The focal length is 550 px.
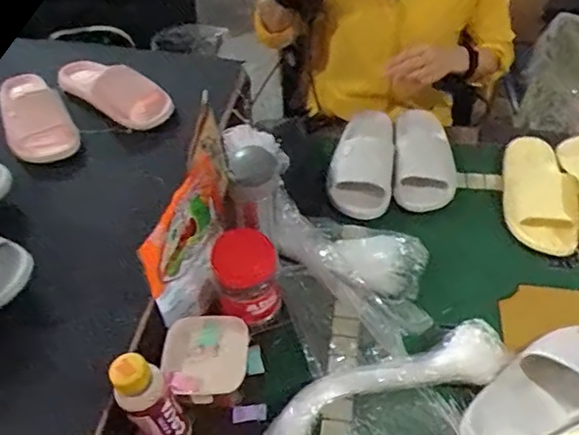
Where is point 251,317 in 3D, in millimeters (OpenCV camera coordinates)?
(-54, 140, 779)

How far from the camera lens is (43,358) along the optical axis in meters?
0.687

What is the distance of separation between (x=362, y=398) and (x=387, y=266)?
0.206 metres

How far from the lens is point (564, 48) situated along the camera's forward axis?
52.36 inches

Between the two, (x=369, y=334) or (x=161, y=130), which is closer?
(x=369, y=334)

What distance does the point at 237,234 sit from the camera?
0.767m

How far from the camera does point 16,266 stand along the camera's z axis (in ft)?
2.366

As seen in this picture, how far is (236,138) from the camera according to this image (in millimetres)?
953

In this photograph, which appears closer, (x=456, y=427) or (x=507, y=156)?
(x=456, y=427)

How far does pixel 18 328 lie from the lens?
0.692 m

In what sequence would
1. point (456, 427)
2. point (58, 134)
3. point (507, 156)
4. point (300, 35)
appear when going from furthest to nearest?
point (300, 35) → point (507, 156) → point (58, 134) → point (456, 427)

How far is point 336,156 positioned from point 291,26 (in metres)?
0.361

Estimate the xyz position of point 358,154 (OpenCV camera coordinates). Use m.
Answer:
(0.123, -0.113, 0.996)

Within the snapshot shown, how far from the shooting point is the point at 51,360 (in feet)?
2.264

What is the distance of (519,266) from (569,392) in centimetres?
22.7

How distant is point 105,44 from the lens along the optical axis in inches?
47.54

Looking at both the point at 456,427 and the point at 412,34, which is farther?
the point at 412,34

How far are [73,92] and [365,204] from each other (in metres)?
0.589

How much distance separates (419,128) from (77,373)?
0.713 m

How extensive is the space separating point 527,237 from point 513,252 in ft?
0.107

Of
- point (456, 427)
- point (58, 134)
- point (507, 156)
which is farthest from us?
point (507, 156)

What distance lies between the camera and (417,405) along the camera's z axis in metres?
0.711

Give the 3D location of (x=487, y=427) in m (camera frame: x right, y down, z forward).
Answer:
(0.241, 0.255, 0.677)
